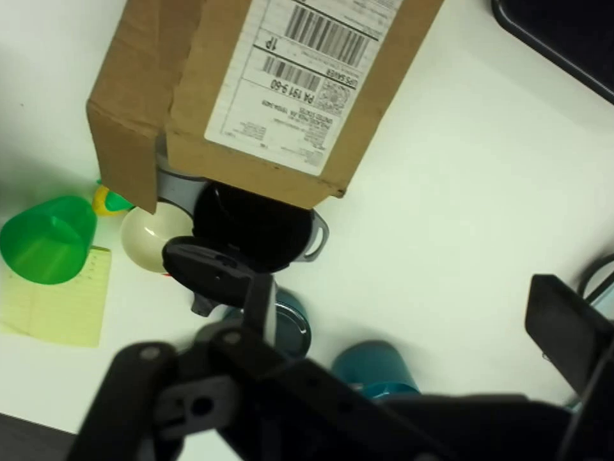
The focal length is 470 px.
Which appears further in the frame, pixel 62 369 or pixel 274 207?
pixel 62 369

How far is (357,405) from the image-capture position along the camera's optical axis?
8.6cm

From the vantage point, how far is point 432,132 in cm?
50.5

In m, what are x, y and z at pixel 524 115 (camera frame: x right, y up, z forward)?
(0.233, 0.123, 0.504)

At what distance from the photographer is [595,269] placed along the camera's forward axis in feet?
1.93

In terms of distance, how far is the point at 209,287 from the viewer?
488 millimetres

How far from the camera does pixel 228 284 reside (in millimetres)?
480

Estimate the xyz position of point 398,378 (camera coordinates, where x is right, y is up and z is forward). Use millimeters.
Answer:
(109, -177, 558)

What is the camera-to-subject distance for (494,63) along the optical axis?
478mm

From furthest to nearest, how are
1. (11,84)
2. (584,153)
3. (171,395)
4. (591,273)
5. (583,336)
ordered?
1. (591,273)
2. (584,153)
3. (11,84)
4. (583,336)
5. (171,395)

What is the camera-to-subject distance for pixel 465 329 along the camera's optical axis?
0.62 metres

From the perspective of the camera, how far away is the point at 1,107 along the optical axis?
18.41 inches

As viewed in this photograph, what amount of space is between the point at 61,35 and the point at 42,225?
0.18 metres

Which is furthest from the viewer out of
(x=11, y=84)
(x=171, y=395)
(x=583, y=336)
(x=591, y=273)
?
(x=591, y=273)

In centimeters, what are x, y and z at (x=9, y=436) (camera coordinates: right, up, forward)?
(-90.5, -62.7, 143.4)

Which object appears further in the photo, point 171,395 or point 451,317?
point 451,317

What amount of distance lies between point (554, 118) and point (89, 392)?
2.184 feet

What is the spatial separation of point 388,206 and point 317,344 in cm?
21.1

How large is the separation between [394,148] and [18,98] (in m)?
0.39

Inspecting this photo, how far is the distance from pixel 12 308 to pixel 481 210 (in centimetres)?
57.0

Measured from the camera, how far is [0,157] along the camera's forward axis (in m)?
0.49

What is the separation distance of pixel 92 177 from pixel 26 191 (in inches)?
2.85
